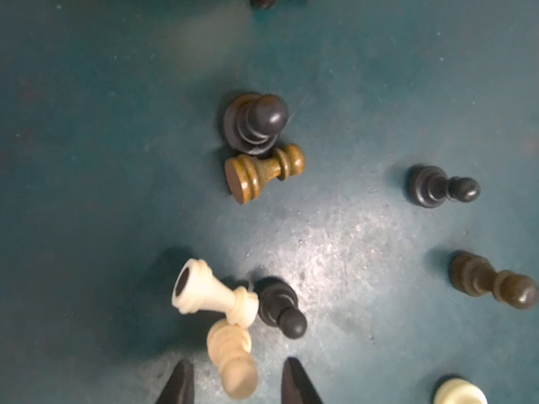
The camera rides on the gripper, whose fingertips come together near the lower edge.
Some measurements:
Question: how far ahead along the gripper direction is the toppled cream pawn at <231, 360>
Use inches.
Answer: 0.3 inches

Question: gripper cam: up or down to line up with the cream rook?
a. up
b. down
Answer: a. up

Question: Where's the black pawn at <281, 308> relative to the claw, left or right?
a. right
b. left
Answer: a. right

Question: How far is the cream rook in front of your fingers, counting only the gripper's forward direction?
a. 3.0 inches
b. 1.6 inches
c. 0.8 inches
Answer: c. 0.8 inches

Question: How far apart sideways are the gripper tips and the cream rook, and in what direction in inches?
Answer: left: 0.3 inches

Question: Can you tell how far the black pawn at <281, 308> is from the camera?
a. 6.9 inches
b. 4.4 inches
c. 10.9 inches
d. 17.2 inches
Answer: b. 4.4 inches

